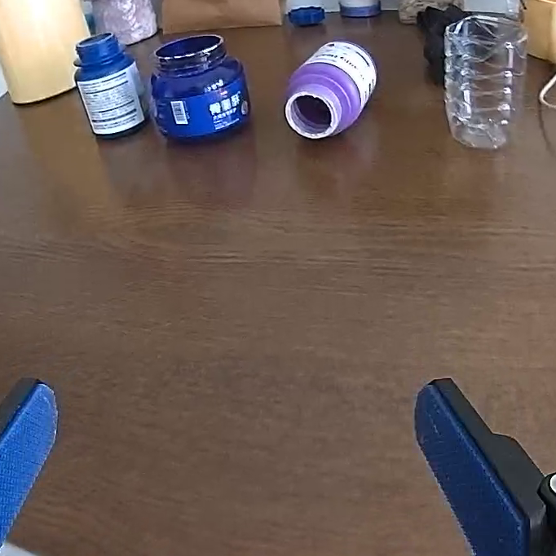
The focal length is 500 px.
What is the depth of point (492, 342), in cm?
22.6
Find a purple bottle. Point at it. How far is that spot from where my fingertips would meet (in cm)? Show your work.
Where the fingertips would meet: pixel (240, 380), depth: about 12.9 cm
Purple bottle: pixel (330, 91), depth: about 36.7 cm
Ahead = object depth - fingertip depth = 36.7 - 12.9 = 23.8 cm
Right of the fingertips: about 7.1 cm
Down from the fingertips: about -15.2 cm
Distance = sqrt(ahead^2 + right^2 + down^2) = sqrt(23.8^2 + 7.1^2 + (-15.2)^2) = 29.1 cm
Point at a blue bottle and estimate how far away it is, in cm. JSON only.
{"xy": [109, 85], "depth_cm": 44.5}
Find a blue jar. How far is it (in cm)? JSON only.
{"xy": [200, 88], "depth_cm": 40.1}
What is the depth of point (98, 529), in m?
0.188
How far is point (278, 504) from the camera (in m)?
0.187
